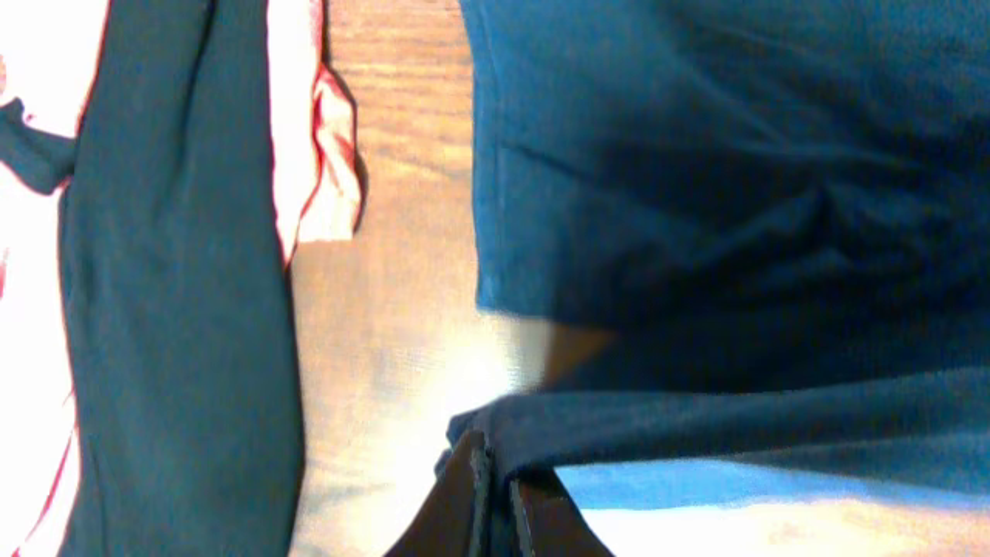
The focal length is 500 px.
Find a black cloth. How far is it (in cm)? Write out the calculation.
Location: (174, 277)
Opposite edges: (62, 278), (285, 277)
Size in the image = √((285 − 62)² + (278 − 277)²) = 223 px
Real size ≈ 14.1 cm
Distance = focal length × real size / size in the image = 500 × 14.1 / 223 = 31.6 cm
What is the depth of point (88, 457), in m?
0.31
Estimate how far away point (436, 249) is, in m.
0.29
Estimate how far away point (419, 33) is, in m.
0.30
